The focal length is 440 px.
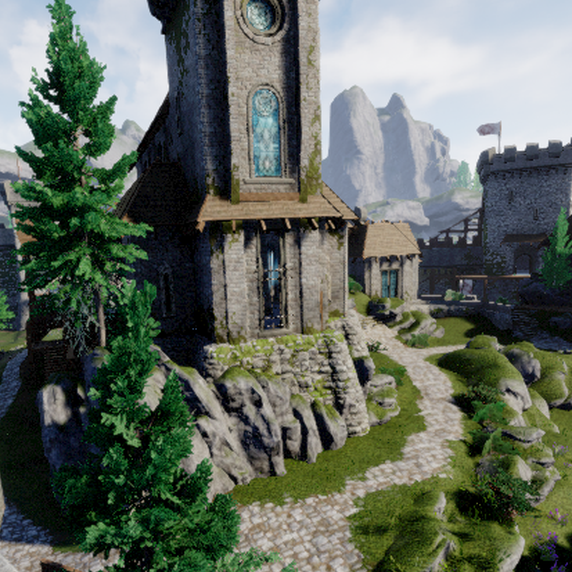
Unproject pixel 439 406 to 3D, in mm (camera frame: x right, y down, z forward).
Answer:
(8457, 6828, 25221)

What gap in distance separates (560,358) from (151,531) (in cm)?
3376

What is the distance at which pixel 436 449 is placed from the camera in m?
20.6

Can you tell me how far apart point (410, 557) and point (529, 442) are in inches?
445

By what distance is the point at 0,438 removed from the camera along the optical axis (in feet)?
91.8

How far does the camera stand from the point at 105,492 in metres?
8.71

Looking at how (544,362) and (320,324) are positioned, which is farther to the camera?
(544,362)

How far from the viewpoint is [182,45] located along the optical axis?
20996mm

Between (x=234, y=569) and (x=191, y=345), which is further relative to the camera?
(x=191, y=345)

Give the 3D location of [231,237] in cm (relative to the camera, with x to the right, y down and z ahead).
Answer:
(-250, -210, 1990)

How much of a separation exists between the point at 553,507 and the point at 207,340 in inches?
655

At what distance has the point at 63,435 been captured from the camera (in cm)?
2128

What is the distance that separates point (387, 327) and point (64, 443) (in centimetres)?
2801

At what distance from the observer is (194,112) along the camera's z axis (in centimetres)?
2007

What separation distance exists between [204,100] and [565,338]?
3728 cm

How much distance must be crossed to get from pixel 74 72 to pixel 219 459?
15495mm

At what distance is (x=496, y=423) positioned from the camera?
23.7 m

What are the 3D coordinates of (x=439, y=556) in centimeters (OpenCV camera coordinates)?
(452, 806, 1304)

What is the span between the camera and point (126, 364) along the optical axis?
8.22 meters

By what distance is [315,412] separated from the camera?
68.9 feet

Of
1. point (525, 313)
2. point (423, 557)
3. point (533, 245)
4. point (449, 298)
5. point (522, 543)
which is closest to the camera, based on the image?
point (423, 557)

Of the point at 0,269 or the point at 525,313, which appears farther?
the point at 0,269

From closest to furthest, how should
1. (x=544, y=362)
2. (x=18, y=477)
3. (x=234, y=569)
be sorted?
(x=234, y=569) → (x=18, y=477) → (x=544, y=362)
